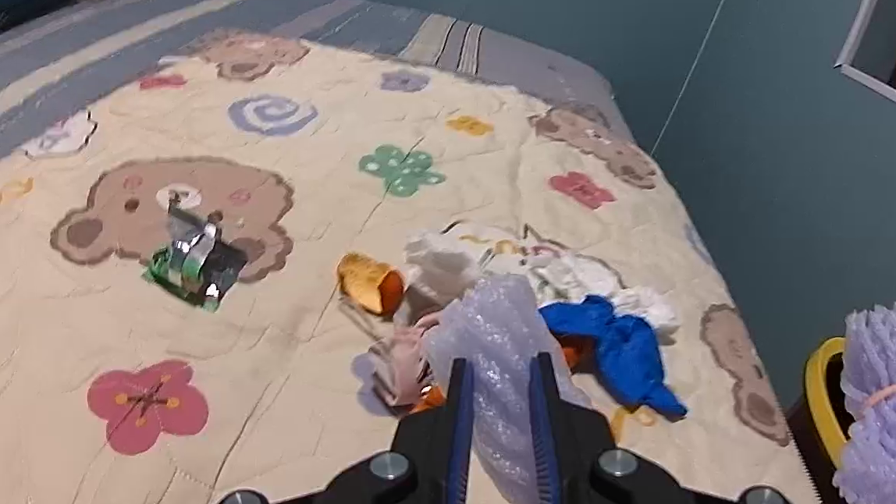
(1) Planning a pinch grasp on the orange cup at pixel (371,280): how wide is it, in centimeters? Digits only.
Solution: 4.0
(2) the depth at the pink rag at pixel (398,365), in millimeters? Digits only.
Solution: 280
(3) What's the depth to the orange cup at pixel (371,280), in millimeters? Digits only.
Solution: 359
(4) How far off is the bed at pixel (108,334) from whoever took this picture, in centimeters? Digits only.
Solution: 24.4
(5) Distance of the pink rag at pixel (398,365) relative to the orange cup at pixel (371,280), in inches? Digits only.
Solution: 3.9
